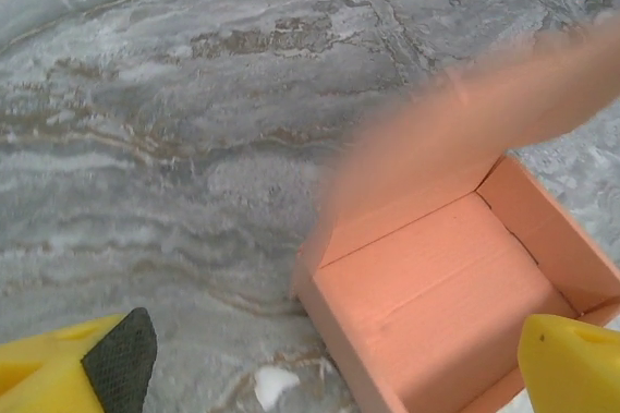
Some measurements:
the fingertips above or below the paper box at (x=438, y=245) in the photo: below
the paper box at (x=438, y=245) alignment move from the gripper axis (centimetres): right by 6.7, down by 8.2
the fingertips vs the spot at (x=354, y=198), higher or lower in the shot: lower
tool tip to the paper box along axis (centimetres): 15.5
